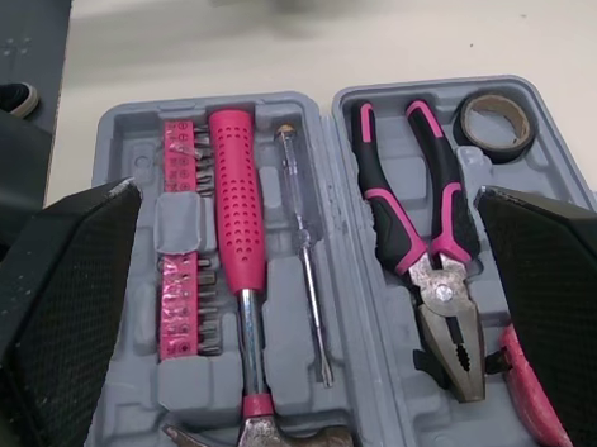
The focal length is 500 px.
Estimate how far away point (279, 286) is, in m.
0.22
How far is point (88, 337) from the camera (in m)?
0.07
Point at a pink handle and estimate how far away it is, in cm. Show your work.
Location: (241, 236)
Edges: (217, 203), (260, 199)
Apparent span = √((260 - 217)² + (203 - 199)²) = 43 px
True span ≈ 2.1 cm
Distance = focal length × true span / apparent span = 500 × 2.1 / 43 = 24.4 cm
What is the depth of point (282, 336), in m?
0.21
